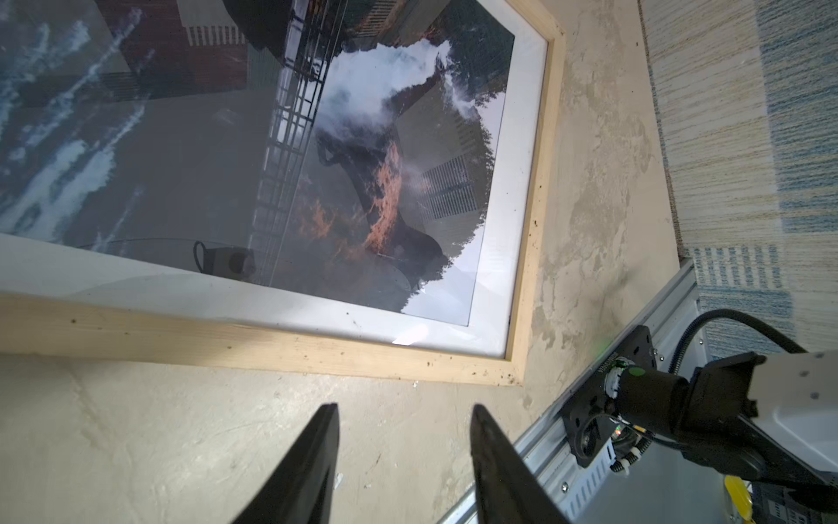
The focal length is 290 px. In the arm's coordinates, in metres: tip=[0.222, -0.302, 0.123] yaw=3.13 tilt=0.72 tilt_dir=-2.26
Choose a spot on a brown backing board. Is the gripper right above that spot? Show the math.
Brown backing board: at (266, 350)
Going straight down, the gripper lands at: (317, 351)
Error right in the image ≈ -0.029 m
Error up in the image ≈ 0.004 m
Image right, in the arm's axes = (cos(yaw), sin(yaw)) = (cos(3.13), sin(3.13)) = (-1.000, 0.012)
Image up, in the arm's axes = (-sin(yaw), cos(yaw)) = (-0.012, -1.000)
Move = error right × image right + error up × image up = -0.029 × (-1.000, 0.012) + 0.004 × (-0.012, -1.000) = (0.029, -0.004) m
New position = tip + move = (0.222, -0.302) + (0.029, -0.004) = (0.251, -0.306) m
Distance to move = √(0.029² + (-0.004)²) = 0.029 m
Lined up (within 0.02 m)? 0.029 ≥ 0.02, so no
